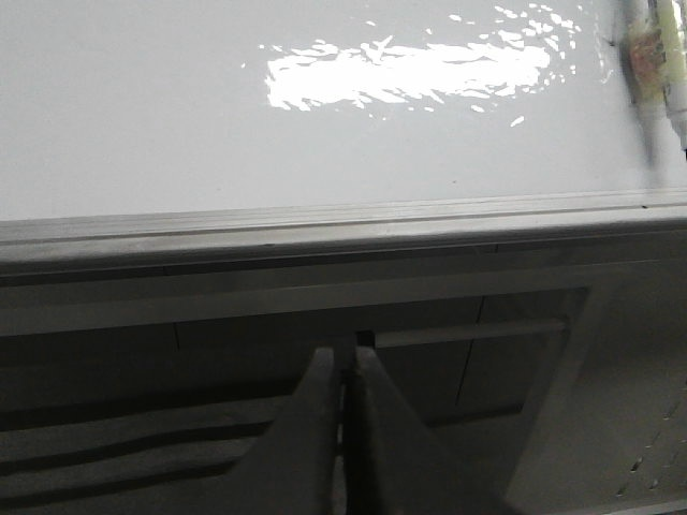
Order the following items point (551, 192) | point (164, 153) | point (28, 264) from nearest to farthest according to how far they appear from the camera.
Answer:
point (28, 264) < point (164, 153) < point (551, 192)

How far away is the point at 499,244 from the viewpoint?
0.257m

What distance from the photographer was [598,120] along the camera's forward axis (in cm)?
27.5

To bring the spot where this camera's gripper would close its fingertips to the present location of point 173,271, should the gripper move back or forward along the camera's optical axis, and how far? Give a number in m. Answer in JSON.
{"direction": "forward", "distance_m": 0.116}

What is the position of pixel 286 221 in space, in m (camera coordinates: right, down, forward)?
(-0.026, -0.006, 0.234)

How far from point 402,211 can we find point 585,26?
14.8 cm

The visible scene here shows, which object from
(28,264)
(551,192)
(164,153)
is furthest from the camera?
(551,192)

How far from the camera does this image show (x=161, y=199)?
0.231m

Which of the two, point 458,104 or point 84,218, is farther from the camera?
point 458,104

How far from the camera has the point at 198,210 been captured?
23.2cm

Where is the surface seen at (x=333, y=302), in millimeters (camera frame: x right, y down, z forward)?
(-6, 34, 271)

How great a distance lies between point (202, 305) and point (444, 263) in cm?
11.9

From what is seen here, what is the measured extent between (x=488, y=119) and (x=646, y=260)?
0.388ft

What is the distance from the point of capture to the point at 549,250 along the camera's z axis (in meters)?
0.267

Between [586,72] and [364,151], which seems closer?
[364,151]

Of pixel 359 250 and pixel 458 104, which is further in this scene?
pixel 458 104

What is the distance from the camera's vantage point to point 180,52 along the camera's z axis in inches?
9.63

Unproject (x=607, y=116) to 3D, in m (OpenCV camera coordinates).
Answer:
(0.136, -0.062, 0.277)

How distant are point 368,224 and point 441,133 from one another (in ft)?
0.200

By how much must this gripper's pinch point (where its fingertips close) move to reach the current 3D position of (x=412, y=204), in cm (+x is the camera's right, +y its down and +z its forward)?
(3.3, -4.8, 13.4)

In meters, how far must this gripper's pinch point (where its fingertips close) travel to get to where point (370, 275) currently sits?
0.142

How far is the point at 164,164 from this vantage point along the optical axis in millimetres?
235

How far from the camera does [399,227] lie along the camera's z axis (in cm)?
24.3

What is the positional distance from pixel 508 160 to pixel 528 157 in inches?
0.44

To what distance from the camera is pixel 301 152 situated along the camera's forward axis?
0.246 m

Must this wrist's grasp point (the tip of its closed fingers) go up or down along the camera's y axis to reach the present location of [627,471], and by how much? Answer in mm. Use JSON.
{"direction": "down", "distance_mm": 208}

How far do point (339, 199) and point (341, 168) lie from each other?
1.5 centimetres
